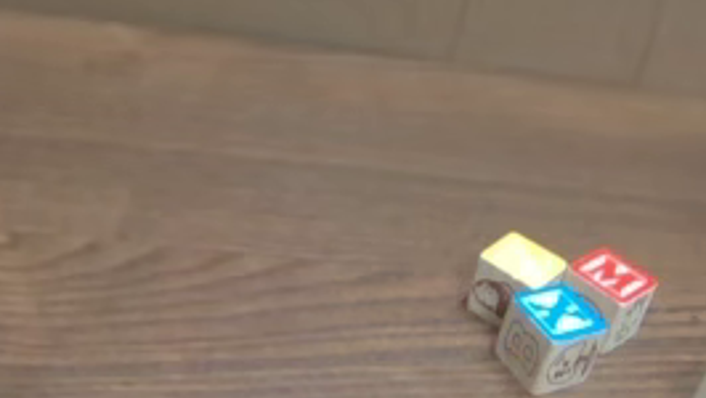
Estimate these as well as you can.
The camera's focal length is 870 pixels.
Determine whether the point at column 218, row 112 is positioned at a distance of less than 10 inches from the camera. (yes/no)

No.

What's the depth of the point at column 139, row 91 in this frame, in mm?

518 millimeters from the camera.

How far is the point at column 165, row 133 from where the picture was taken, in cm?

About 48.3 centimeters from the camera.

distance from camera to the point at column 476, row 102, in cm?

Around 58.7 centimeters.

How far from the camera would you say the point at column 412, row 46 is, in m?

Looks like 0.632 meters.

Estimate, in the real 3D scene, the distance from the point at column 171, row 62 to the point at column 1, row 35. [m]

It's about 0.112 meters.

